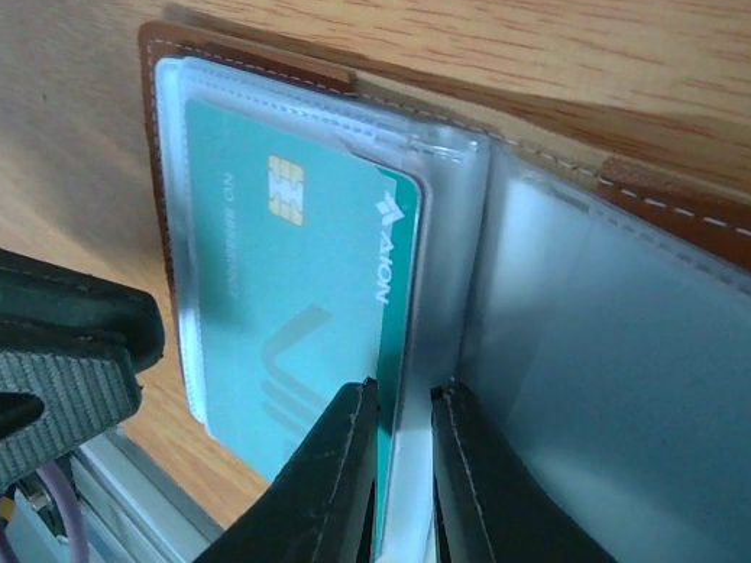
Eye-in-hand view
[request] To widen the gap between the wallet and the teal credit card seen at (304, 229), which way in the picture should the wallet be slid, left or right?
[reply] Right.
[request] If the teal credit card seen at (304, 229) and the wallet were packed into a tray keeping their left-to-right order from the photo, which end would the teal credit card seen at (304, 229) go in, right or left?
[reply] Left.
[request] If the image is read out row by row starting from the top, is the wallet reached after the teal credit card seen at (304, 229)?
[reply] Yes.
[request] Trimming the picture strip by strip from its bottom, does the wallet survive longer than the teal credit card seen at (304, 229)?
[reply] No.
